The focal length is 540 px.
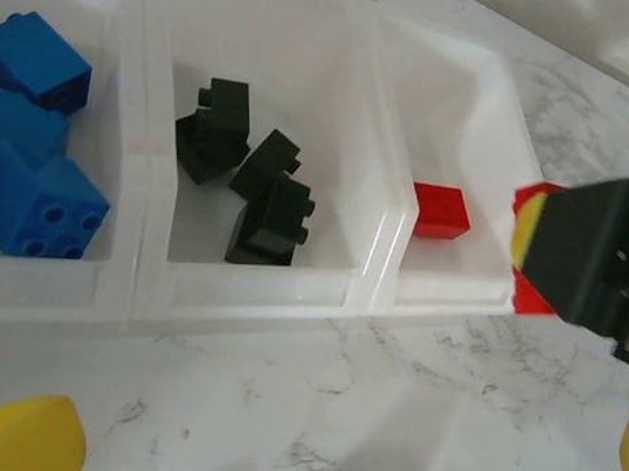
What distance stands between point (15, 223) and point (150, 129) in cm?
6.2

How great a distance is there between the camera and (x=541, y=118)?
511mm

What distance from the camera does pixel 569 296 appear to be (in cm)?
20.5

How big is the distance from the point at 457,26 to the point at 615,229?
1.199 feet

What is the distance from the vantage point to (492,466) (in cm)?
32.5

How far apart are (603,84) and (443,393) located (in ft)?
1.509

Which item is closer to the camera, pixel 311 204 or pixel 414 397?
pixel 311 204

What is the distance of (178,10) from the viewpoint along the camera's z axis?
0.289 metres

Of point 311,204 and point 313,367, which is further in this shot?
point 313,367

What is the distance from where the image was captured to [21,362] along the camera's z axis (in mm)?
239

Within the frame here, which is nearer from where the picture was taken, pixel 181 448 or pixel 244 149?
pixel 181 448

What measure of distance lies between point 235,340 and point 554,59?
0.480 metres

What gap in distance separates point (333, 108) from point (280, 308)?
12.6 cm

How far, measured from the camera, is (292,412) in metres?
0.283

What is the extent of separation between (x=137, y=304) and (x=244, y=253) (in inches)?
2.47

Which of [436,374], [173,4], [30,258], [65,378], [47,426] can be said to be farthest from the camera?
[436,374]

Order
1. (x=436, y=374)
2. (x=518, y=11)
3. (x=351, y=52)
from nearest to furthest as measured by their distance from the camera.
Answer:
(x=351, y=52) < (x=436, y=374) < (x=518, y=11)

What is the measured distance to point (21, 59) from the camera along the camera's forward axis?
0.846 feet

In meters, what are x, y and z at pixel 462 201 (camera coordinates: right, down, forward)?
(0.103, -0.023, 0.369)

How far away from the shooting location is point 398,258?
280 mm

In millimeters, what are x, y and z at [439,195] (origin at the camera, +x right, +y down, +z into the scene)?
(85, -27, 364)

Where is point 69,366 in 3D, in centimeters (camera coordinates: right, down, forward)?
(-11.1, 6.0, 24.7)

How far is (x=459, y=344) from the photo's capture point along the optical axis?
0.353 meters
